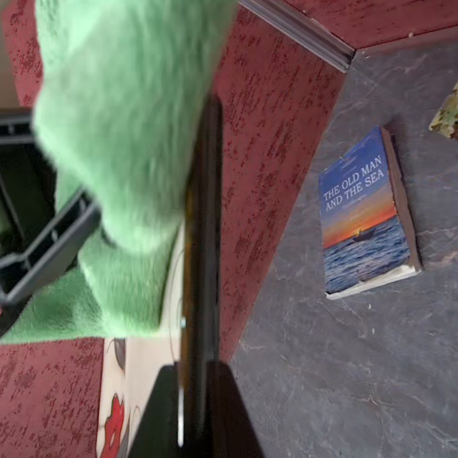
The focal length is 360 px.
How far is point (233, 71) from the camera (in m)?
0.699
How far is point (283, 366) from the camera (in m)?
0.588
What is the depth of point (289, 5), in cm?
68.2
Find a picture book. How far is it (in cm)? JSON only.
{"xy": [372, 257], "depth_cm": 49.0}
